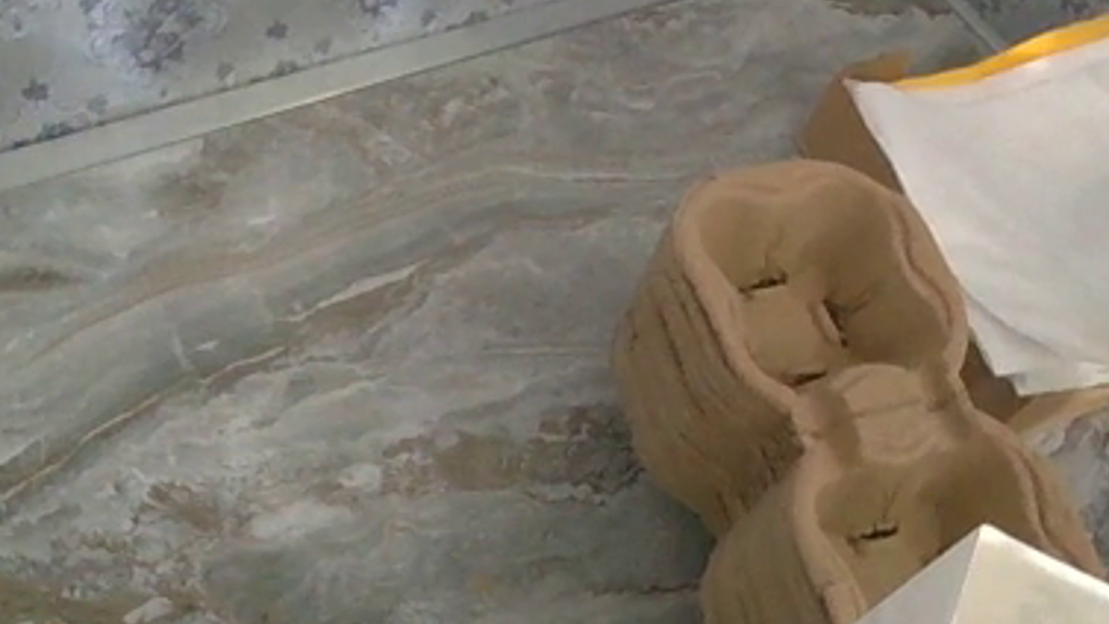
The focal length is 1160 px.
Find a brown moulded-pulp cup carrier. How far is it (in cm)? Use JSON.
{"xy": [792, 342], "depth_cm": 45.7}
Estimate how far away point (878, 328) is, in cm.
45.0
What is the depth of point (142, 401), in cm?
47.1
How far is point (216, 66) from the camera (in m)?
0.58
